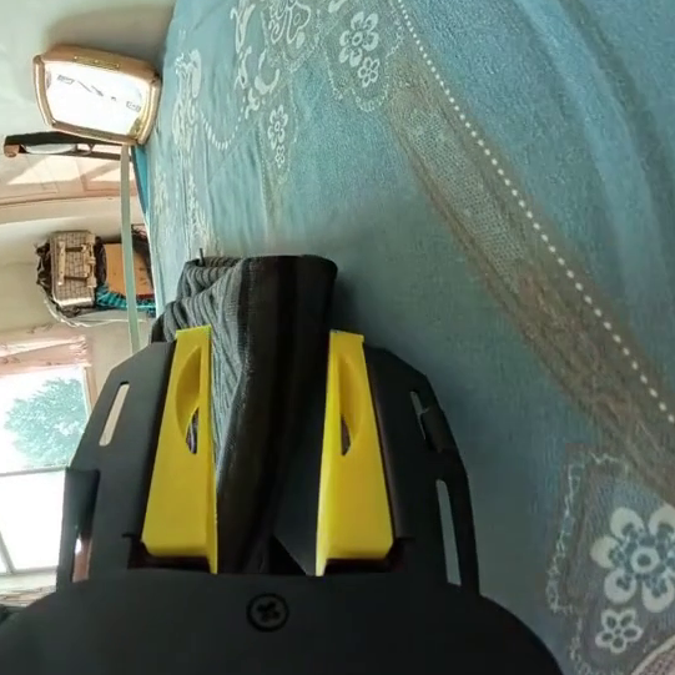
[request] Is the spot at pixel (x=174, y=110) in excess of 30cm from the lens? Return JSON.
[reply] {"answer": true}
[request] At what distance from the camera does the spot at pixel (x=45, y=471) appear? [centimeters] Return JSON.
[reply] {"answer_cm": 272.9}
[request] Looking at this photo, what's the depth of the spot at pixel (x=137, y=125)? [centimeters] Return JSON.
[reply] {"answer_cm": 92.5}
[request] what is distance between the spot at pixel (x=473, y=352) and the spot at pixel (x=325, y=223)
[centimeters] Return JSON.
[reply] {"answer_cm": 13.6}
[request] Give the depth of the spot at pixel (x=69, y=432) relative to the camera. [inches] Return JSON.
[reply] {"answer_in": 111.8}
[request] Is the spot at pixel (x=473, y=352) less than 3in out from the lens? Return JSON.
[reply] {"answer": false}
